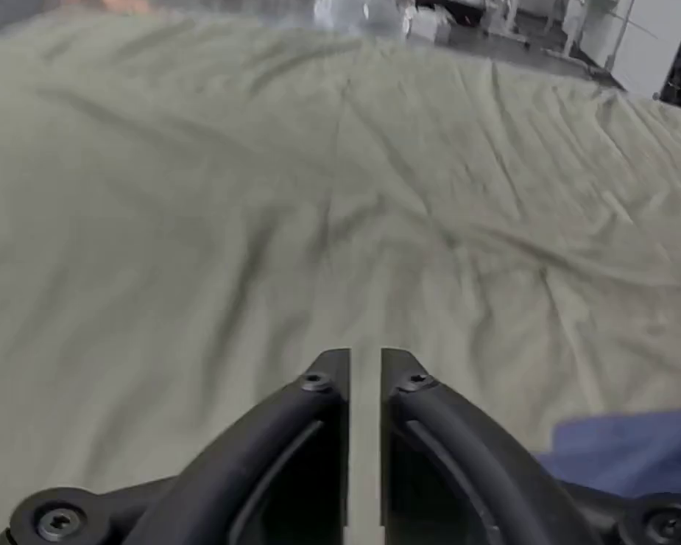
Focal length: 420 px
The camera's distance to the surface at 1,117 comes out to 41 cm.
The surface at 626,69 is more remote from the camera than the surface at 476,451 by 243 cm.
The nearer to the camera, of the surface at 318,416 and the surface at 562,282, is the surface at 318,416.
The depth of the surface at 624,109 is 79 cm.
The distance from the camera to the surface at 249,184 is 39 cm.
